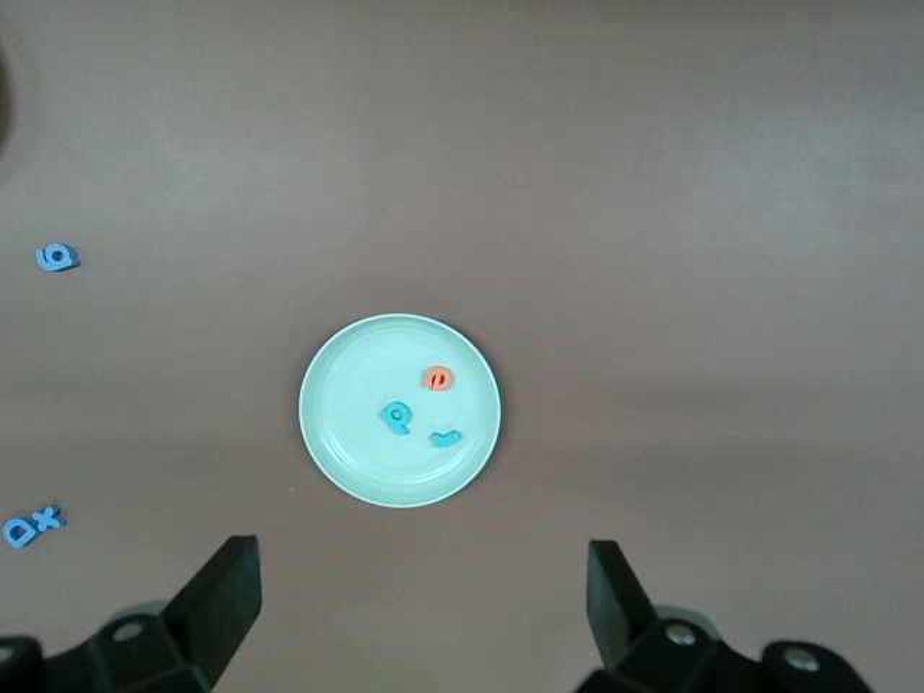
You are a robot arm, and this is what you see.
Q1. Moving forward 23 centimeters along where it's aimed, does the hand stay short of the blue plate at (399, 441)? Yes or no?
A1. yes

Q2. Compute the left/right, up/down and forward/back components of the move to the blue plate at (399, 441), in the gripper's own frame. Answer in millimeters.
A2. 54 left, then 83 down, then 407 forward

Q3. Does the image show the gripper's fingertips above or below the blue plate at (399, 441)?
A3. below

